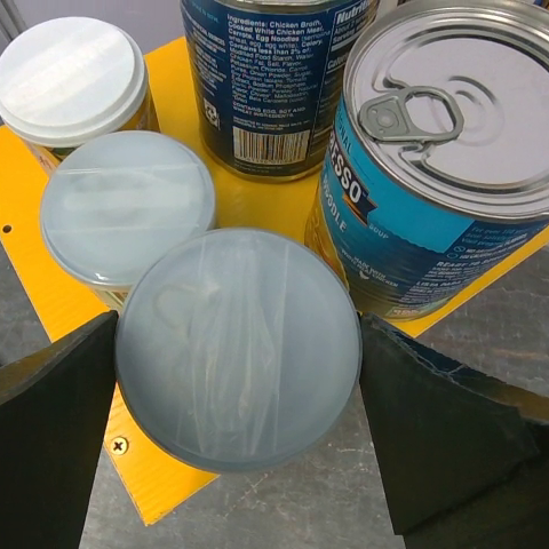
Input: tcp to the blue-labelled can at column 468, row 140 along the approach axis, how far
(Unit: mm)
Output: About 34 mm
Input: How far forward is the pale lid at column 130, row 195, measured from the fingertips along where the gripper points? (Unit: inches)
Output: About 2.0 in
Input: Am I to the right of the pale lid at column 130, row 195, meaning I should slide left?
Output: Yes
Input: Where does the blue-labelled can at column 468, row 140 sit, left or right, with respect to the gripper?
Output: Right
